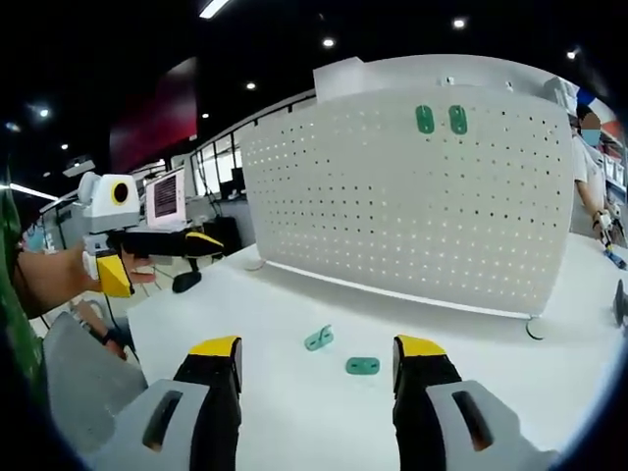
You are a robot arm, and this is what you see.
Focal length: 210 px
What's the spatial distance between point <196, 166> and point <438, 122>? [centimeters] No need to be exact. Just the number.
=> 671
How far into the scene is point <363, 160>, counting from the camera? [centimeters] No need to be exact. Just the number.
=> 32
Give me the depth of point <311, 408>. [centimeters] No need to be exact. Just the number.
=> 19
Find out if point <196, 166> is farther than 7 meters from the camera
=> nope
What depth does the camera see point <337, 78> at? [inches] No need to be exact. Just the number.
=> 85
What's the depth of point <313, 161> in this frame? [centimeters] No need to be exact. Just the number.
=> 38
